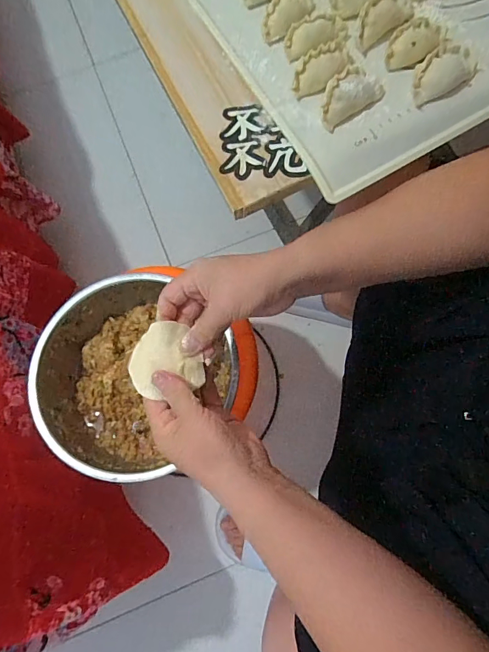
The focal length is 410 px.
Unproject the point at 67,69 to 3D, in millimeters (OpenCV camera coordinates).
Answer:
(-449, -655, 1086)

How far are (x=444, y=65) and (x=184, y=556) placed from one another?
0.813m

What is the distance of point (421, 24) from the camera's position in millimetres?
345

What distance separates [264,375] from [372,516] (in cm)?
39.4

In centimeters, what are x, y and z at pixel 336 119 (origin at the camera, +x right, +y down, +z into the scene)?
(7.7, -17.1, 34.1)

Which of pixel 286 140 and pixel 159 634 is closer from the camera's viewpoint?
pixel 286 140

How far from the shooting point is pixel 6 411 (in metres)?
0.535

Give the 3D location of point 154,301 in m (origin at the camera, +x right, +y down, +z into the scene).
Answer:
(-0.115, -0.031, 0.536)

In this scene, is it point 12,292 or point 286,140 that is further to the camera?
point 12,292

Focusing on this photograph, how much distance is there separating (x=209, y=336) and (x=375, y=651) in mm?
244

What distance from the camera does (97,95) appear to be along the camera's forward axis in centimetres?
109.2

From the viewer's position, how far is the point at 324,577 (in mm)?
263

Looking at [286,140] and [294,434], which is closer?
[286,140]

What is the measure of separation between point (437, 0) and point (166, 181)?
0.656 meters

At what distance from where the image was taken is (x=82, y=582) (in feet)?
1.658

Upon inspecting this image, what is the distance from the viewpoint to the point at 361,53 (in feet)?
1.191

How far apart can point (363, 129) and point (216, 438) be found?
27.9 cm

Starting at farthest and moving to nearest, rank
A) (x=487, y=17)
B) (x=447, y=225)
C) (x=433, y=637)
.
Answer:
(x=487, y=17)
(x=447, y=225)
(x=433, y=637)

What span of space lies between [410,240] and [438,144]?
0.090 metres

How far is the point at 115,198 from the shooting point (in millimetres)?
999

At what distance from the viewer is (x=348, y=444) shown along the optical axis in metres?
0.586

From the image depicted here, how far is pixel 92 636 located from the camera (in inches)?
26.47

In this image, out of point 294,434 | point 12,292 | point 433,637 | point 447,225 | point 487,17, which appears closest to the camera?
point 433,637
